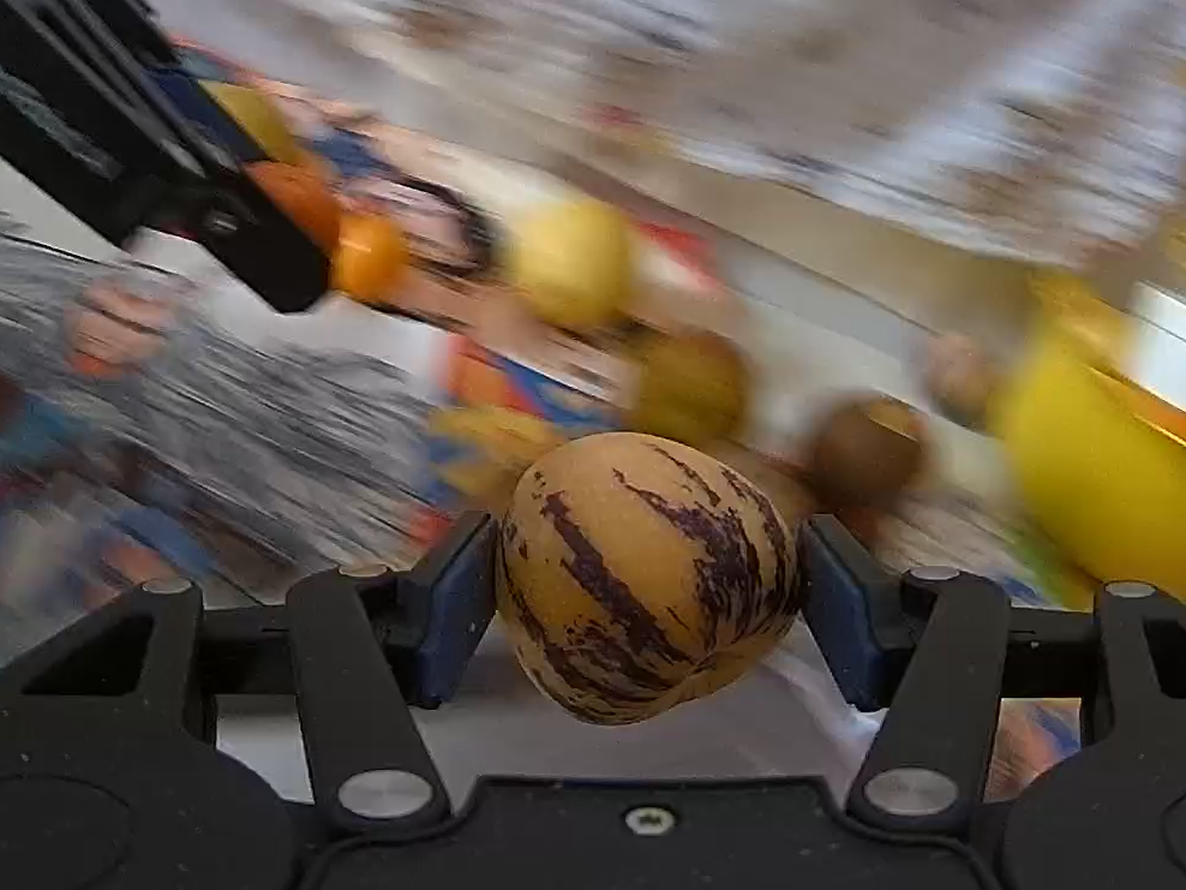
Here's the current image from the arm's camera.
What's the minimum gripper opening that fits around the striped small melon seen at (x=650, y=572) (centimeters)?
About 4.4 centimeters across.
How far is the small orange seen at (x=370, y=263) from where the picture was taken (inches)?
It's roughly 12.4 inches from the lens.
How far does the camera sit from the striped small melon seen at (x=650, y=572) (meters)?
Close to 0.121 meters.
